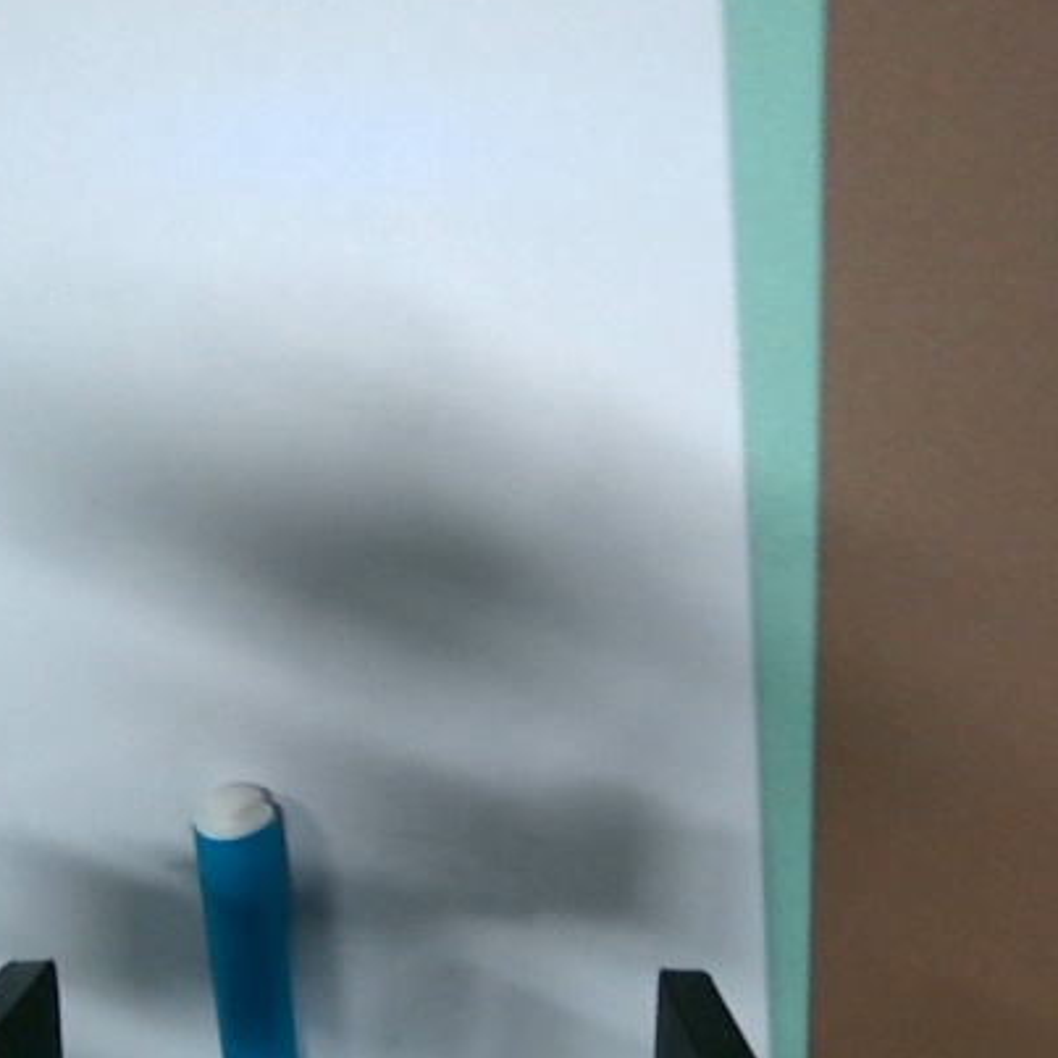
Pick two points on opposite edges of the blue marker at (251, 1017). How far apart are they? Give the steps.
True span ≈ 1.5 cm
Edges: (218, 1021), (291, 1013)
Span in pixels = √((291 - 218)² + (1021 - 1013)²) = 73 px
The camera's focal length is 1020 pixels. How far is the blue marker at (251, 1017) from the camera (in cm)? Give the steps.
Depth = focal length · true span / span in pixels = 1020 · 1.5 / 73 = 21.0 cm
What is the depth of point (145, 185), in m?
0.18
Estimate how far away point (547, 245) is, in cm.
17.8
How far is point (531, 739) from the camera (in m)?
0.20
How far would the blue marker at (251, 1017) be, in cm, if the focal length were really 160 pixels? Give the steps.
Depth = focal length · true span / span in pixels = 160 · 1.5 / 73 = 3.3 cm
